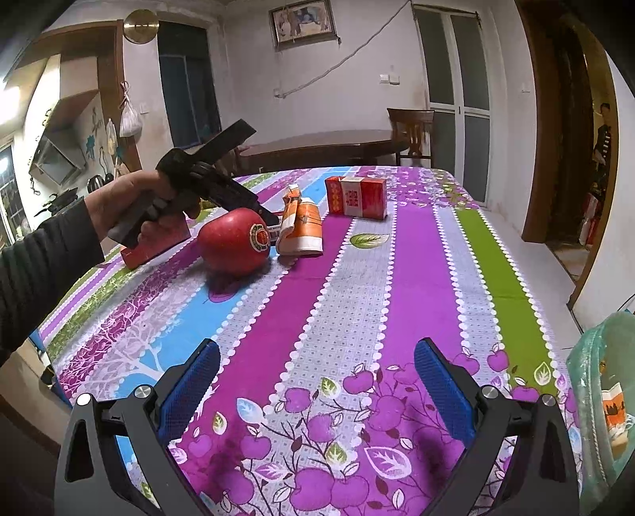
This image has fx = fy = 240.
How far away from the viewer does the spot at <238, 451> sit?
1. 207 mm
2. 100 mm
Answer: 2. 100 mm
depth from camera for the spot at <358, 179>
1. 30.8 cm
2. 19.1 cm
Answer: 1. 30.8 cm
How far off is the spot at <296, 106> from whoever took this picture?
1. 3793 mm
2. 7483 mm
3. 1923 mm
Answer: 3. 1923 mm
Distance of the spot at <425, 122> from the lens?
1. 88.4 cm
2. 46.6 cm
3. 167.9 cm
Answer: 3. 167.9 cm
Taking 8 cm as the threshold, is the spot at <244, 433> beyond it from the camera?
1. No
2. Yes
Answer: 2. Yes
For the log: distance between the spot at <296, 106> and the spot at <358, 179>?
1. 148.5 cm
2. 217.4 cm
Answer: 2. 217.4 cm
